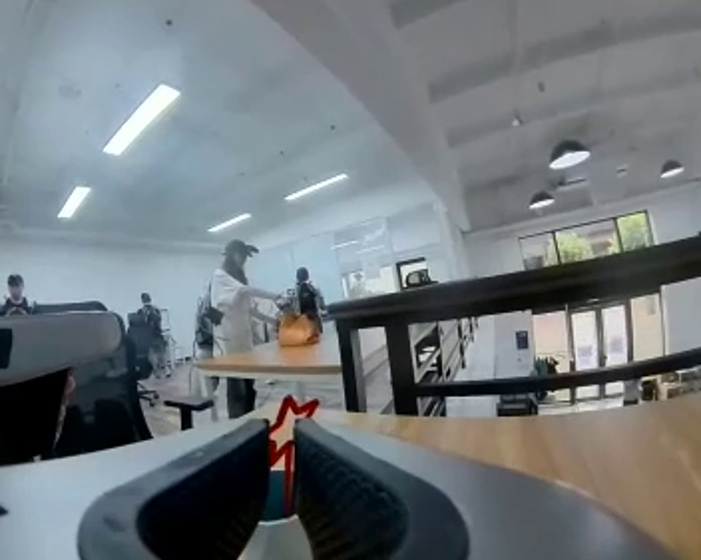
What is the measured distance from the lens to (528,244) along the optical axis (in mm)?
6840

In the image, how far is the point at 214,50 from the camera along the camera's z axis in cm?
252.1

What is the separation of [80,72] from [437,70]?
14.455 ft

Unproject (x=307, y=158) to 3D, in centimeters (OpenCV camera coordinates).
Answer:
(-76.5, -235.0, 552.5)

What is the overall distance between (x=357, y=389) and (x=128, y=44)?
3.581 m

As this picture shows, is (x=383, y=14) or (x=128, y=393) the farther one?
(x=383, y=14)

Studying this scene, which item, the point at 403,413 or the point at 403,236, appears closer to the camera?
the point at 403,413

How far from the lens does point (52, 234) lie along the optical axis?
362.8 centimetres

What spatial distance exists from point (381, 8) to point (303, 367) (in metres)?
3.460

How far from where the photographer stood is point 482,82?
12.787ft

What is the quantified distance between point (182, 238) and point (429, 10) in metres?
6.114

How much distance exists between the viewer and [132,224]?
514.5cm

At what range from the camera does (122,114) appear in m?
2.850

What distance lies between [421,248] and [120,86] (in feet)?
18.105

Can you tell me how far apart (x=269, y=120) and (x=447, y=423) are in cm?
460.7

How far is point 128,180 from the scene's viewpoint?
14.041ft

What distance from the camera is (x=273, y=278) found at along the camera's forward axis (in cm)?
660.9

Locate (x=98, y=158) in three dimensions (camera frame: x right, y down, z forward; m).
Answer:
(-3.792, -1.925, 3.401)

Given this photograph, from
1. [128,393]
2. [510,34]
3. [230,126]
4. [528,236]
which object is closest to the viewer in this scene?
[128,393]

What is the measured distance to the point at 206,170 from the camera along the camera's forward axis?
497.6 cm

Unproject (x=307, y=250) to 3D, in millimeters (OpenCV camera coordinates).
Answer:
(-904, -643, 6389)

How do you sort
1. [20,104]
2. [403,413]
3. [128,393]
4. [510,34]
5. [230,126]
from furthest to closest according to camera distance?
[230,126]
[510,34]
[20,104]
[128,393]
[403,413]

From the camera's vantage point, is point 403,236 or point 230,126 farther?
point 403,236
